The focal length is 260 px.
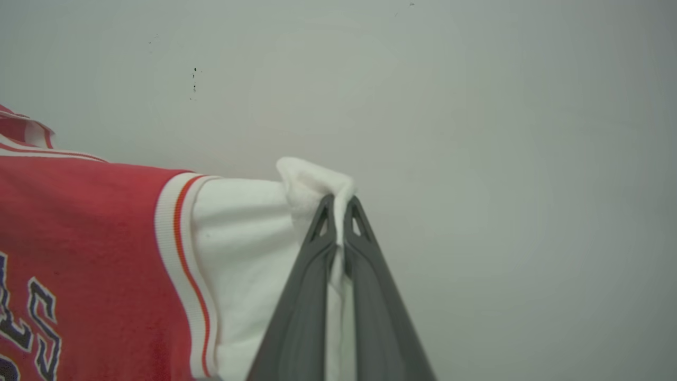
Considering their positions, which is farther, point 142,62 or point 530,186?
point 142,62

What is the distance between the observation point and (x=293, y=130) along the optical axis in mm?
390

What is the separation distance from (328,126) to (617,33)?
33.9 centimetres

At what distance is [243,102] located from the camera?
0.39 meters

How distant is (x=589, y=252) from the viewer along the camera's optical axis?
362 mm

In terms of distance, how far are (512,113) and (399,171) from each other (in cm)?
16.5

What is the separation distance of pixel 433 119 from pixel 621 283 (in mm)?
382

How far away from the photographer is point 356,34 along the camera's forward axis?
35.3cm

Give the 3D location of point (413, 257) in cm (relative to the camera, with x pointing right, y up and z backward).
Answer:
(11.9, -10.7, -39.9)

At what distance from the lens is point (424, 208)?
38.3 cm

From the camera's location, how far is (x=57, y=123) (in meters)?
0.45

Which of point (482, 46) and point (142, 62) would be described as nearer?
point (482, 46)

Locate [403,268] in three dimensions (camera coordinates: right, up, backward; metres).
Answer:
(0.104, -0.125, -0.404)

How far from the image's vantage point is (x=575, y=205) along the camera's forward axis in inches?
13.88

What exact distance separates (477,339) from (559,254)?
0.18m

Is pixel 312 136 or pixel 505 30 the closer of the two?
pixel 505 30

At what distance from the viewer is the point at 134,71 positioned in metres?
0.41
